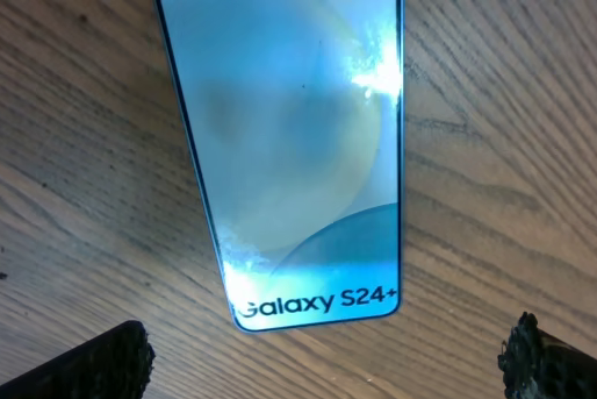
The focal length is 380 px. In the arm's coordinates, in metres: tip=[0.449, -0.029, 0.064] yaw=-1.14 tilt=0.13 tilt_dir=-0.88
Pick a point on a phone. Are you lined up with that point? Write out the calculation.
Phone: pixel (288, 64)
Spot straight below the gripper: (313, 234)
Offset right in the picture: about -0.007 m
Offset up in the picture: about 0.063 m
Picture right, in the arm's axes = (cos(yaw), sin(yaw)) = (cos(-1.14), sin(-1.14)) = (0.418, -0.909)
Picture up, in the arm's axes = (-sin(yaw), cos(yaw)) = (0.909, 0.418)
Move = offset right * picture right + offset up * picture up = -0.007 * (0.418, -0.909) + 0.063 * (0.909, 0.418) = (0.054, 0.033) m
Target = tip + move = (0.449, -0.029) + (0.054, 0.033) = (0.503, 0.004) m
Distance to move = sqrt(0.054^2 + 0.033^2) = 0.063 m
Lined up (within 0.02 m)? 0.063 >= 0.02, so no
